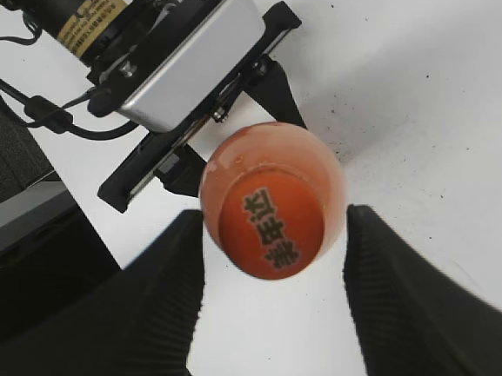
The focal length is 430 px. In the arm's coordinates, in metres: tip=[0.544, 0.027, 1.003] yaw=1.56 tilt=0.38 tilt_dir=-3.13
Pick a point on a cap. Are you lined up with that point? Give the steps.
Cap: pixel (271, 227)
Where the gripper would land: (276, 241)
Offset right in the image ~ -0.001 m
Offset up in the image ~ 0.005 m
Image right, in the arm's axes = (cos(yaw), sin(yaw)) = (cos(1.56), sin(1.56)) = (0.011, 1.000)
Image up, in the arm's axes = (-sin(yaw), cos(yaw)) = (-1.000, 0.011)
Move = offset right * image right + offset up * image up = -0.001 * (0.011, 1.000) + 0.005 * (-1.000, 0.011) = (-0.005, -0.001) m
Target = tip + move = (0.544, 0.027) + (-0.005, -0.001) = (0.539, 0.026) m
Distance to move = sqrt((-0.005)**2 + (-0.001)**2) = 0.005 m
Lined up (within 0.02 m)? 0.005 < 0.02, so yes
